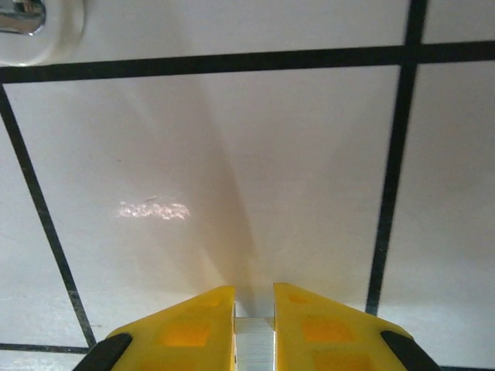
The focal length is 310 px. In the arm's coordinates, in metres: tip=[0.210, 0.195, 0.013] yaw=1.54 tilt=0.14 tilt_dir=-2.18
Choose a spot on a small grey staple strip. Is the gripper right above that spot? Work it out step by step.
Small grey staple strip: at (254, 340)
Going straight down, the gripper lands at: (255, 291)
Gap right in the picture ≈ 0.000 m
Gap up in the picture ≈ -0.019 m
Picture right, in the arm's axes = (cos(yaw), sin(yaw)) = (cos(1.54), sin(1.54)) = (0.031, 1.000)
Picture up, in the arm's axes = (-sin(yaw), cos(yaw)) = (-1.000, 0.031)
Move = gap right * picture right + gap up * picture up = 0.000 * (0.031, 1.000) + (-0.019) * (-1.000, 0.031) = (0.019, -0.001) m
Target = tip + move = (0.210, 0.195) + (0.019, -0.001) = (0.229, 0.194) m
Length of the move = sqrt(0.019^2 + (-0.001)^2) = 0.019 m
Lined up (within 0.02 m)? 0.019 < 0.02, so yes
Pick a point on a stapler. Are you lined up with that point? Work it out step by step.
Stapler: at (22, 22)
Going straight down, the gripper lands at: (255, 291)
Gap right in the picture ≈ -0.043 m
Gap up in the picture ≈ 0.076 m
Picture right, in the arm's axes = (cos(yaw), sin(yaw)) = (cos(1.54), sin(1.54)) = (0.031, 1.000)
Picture up, in the arm's axes = (-sin(yaw), cos(yaw)) = (-1.000, 0.031)
Move = gap right * picture right + gap up * picture up = -0.043 * (0.031, 1.000) + 0.076 * (-1.000, 0.031) = (-0.077, -0.041) m
Target = tip + move = (0.210, 0.195) + (-0.077, -0.041) = (0.133, 0.154) m
Length of the move = sqrt((-0.077)^2 + (-0.041)^2) = 0.087 m
Lined up (within 0.02 m)? 0.087 >= 0.02, so no
